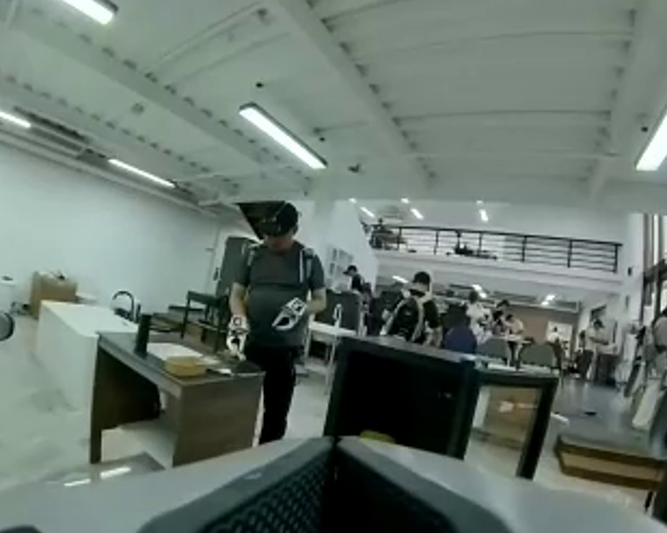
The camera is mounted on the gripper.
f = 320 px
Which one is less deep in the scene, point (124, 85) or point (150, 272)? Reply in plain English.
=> Point (124, 85) is in front.
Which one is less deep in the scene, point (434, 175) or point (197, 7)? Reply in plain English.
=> Point (197, 7) is in front.
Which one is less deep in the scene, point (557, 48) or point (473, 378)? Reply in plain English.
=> Point (473, 378) is in front.
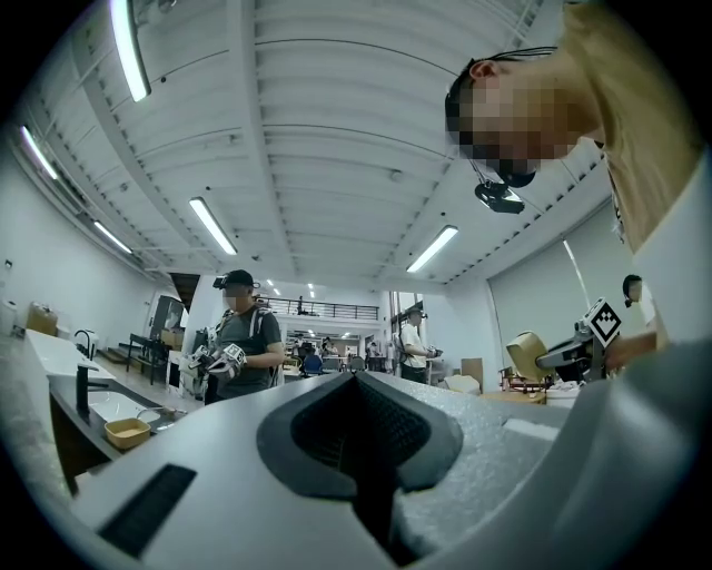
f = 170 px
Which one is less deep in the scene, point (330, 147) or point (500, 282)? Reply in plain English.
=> Point (330, 147) is in front.
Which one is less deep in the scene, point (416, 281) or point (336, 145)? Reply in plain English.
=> Point (336, 145) is in front.
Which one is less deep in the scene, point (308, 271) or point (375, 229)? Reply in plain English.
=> Point (375, 229) is in front.
